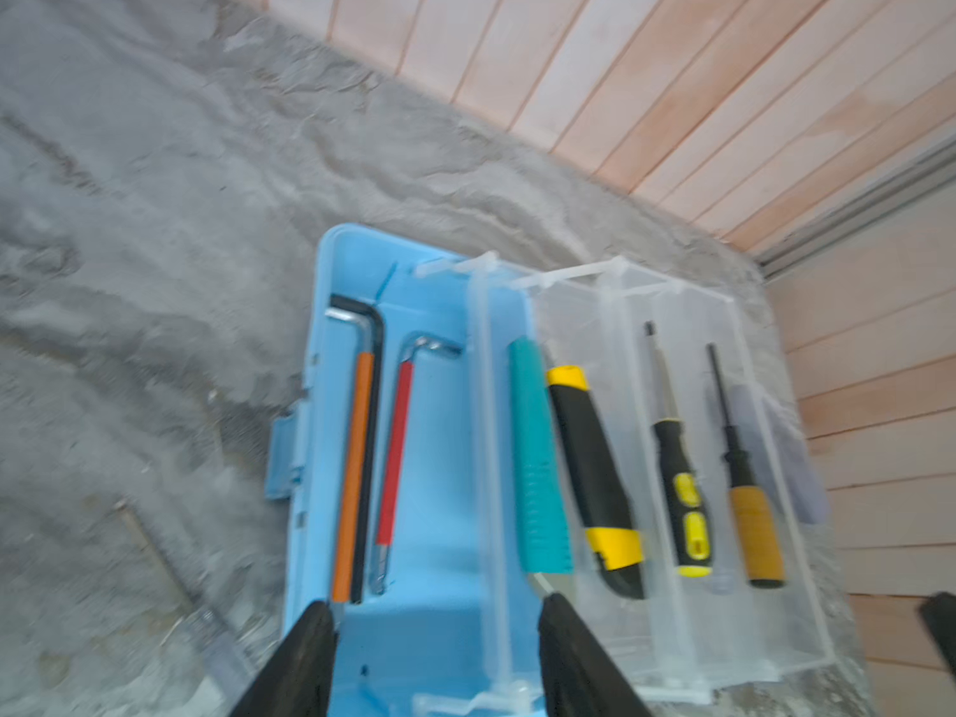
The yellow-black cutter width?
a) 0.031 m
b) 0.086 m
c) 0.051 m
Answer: a
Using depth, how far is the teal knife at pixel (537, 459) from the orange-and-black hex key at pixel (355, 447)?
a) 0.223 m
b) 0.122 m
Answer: b
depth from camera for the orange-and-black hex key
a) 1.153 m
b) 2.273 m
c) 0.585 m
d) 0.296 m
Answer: d
